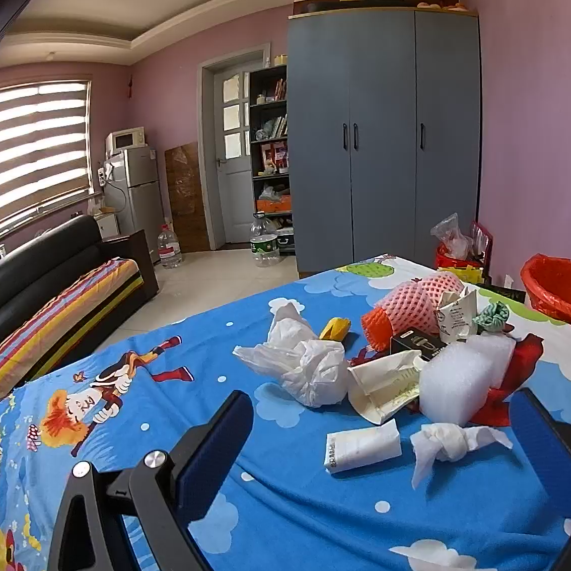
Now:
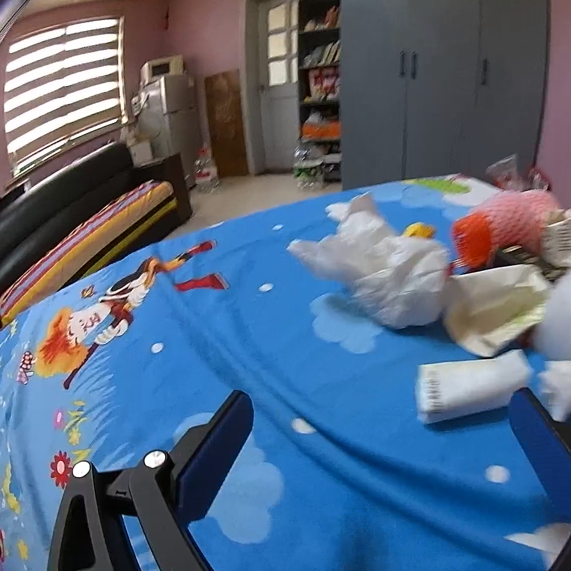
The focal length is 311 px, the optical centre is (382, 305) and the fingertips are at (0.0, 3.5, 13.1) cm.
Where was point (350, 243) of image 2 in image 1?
[275, 348]
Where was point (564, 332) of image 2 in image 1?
[438, 401]
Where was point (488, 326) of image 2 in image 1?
[381, 400]
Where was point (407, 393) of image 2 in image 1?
[320, 454]
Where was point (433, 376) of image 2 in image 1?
[333, 441]
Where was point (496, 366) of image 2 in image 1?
[376, 433]
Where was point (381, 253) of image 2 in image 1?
[297, 354]
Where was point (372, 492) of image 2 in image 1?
[296, 519]
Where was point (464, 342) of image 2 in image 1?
[365, 413]
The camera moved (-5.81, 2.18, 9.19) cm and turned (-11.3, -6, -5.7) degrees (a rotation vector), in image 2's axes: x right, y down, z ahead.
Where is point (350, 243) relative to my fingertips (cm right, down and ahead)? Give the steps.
In image 1: (275, 348)
Lens distortion: too large to triangulate
Depth by eye ≈ 24.6 cm
Right of the camera = (x - centre x) * depth / focal length = (350 - 382) * 24.6 / 311 = -2.5 cm
Down from the camera = (y - centre y) * depth / focal length = (243 - 305) * 24.6 / 311 = -4.9 cm
Offset = (right, down, depth) - fingertips = (-2.5, -4.9, 24.6) - (0.0, 3.5, 13.1) = (-2.5, -8.4, 11.5) cm
Would closing now pinch that exact spot? no
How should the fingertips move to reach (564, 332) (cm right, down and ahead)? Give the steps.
In image 1: (438, 401)
Lens distortion: too large to triangulate
Depth by eye ≈ 20.0 cm
Right of the camera ≈ 13.5 cm
Down from the camera ≈ 1.9 cm
Offset = (right, down, depth) - fingertips = (13.5, 1.9, 20.0) - (0.0, 3.5, 13.1) = (13.5, -1.6, 6.9) cm
Would closing now pinch that exact spot? no
